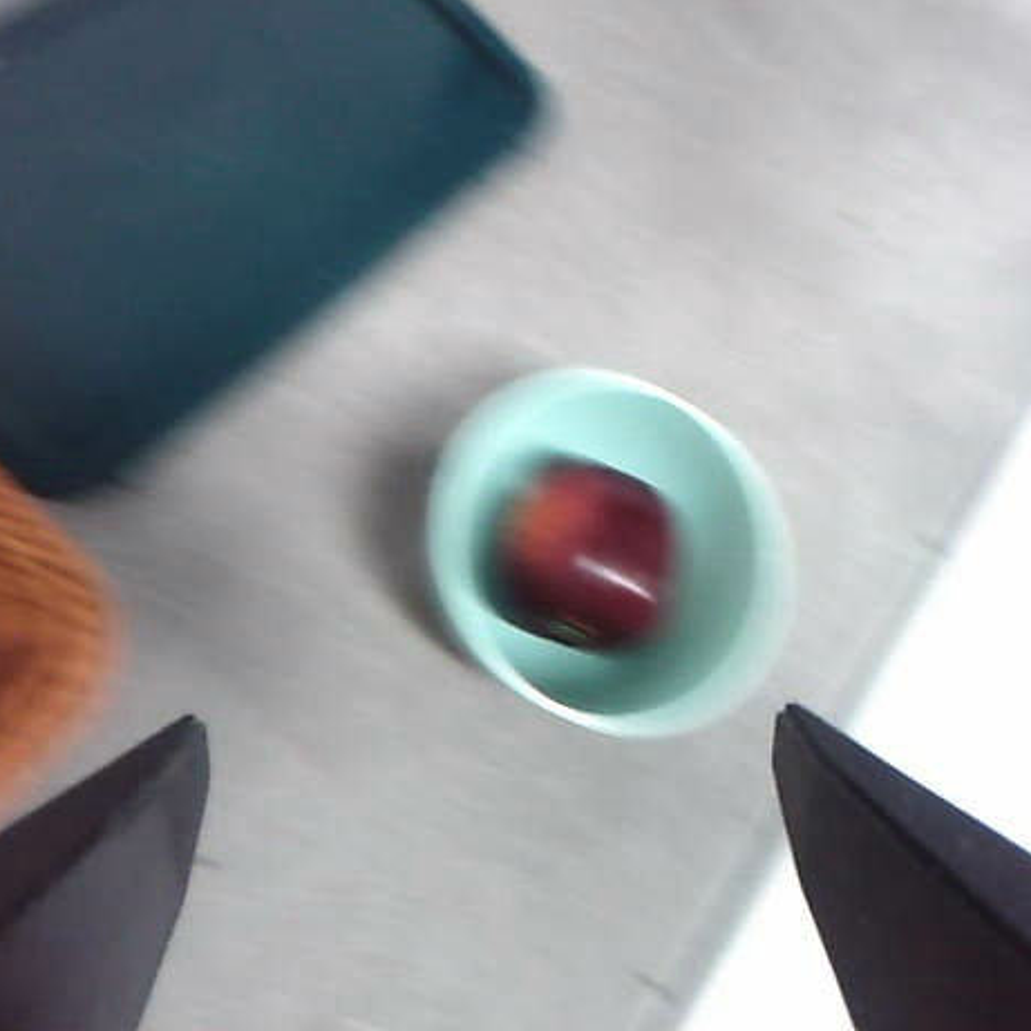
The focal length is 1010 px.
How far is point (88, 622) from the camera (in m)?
0.26
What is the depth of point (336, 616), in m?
0.35
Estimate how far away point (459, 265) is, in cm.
40.5
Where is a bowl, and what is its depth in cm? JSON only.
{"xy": [665, 685], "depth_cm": 34.9}
